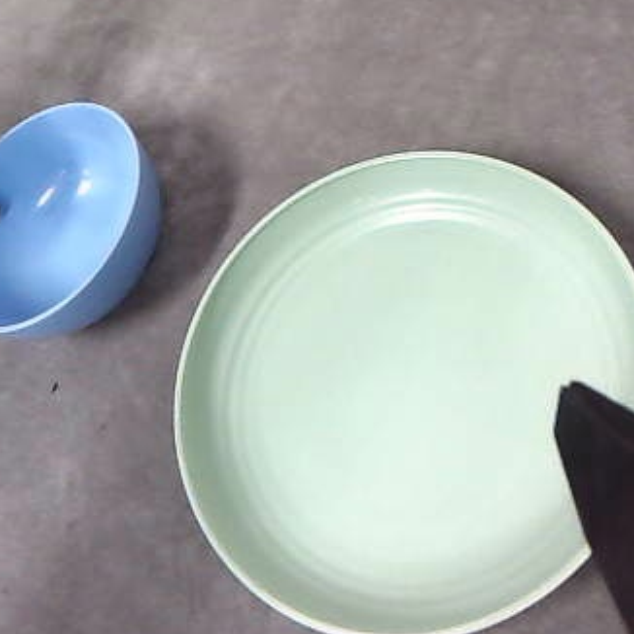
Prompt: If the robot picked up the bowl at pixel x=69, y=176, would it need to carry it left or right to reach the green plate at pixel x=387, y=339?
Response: Right.

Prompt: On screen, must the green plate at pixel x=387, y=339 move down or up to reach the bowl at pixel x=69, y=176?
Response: Up.

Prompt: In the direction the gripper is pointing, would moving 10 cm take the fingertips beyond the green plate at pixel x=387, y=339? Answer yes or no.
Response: No.

